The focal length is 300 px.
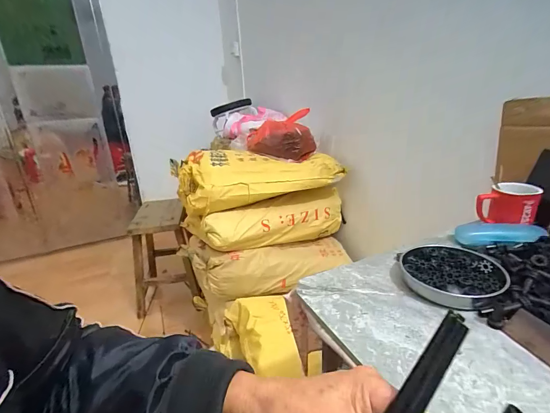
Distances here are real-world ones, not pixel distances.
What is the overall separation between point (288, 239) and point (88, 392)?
101.0 cm

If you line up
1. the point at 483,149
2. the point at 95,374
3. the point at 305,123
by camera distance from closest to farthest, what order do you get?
the point at 95,374, the point at 483,149, the point at 305,123

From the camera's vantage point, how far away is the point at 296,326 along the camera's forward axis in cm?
51.9

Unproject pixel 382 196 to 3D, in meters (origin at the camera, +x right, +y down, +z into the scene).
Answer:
(0.502, -0.048, 1.414)

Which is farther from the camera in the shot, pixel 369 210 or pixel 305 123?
pixel 369 210

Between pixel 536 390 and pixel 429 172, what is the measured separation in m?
1.04

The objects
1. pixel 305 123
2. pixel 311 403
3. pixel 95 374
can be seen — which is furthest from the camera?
pixel 305 123

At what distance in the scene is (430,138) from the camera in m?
1.07

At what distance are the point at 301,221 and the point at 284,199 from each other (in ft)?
0.39

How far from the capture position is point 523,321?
1.205ft

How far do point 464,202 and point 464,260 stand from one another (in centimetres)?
98.2

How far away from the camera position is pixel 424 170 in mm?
1223

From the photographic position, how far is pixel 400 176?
4.217 ft

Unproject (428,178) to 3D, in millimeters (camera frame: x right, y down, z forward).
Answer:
(632, -117, 1253)

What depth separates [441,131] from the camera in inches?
40.76

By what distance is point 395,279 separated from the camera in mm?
486

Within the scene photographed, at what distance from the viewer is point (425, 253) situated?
0.52 m

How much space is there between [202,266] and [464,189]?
3.653 ft

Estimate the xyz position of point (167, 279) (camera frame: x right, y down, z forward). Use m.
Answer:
(-0.578, 0.392, 1.628)

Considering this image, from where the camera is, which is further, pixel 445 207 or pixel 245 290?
pixel 445 207

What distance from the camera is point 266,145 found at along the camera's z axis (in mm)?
1288

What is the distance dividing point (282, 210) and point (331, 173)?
24.7 centimetres

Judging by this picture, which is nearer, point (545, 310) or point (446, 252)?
point (545, 310)
